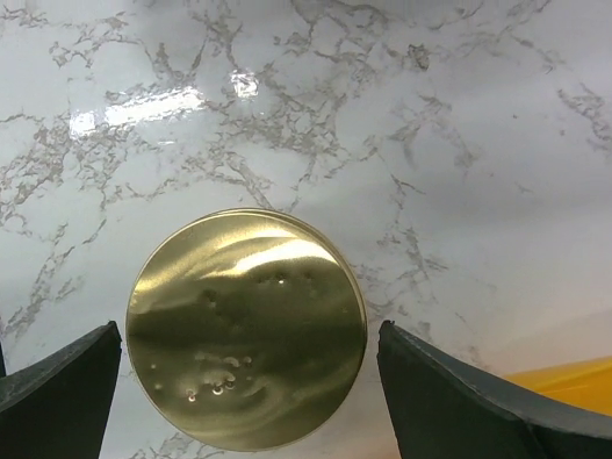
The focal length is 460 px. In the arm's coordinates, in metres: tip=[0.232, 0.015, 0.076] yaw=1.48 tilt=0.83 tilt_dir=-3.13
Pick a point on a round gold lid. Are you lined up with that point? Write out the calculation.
Round gold lid: pixel (246, 318)
Spot straight below the gripper: (247, 343)
Offset right in the picture ≈ -0.001 m
Offset up in the picture ≈ 0.008 m
Picture right, in the arm's axes = (cos(yaw), sin(yaw)) = (cos(1.48), sin(1.48)) = (0.091, 0.996)
Picture up, in the arm's axes = (-sin(yaw), cos(yaw)) = (-0.996, 0.091)
Move = offset right × picture right + offset up × picture up = -0.001 × (0.091, 0.996) + 0.008 × (-0.996, 0.091) = (-0.008, 0.000) m
New position = tip + move = (0.232, 0.015) + (-0.008, 0.000) = (0.224, 0.015) m
Distance to move = √((-0.008)² + 0.000²) = 0.008 m
Lined up (within 0.02 m)? 0.008 < 0.02, so yes
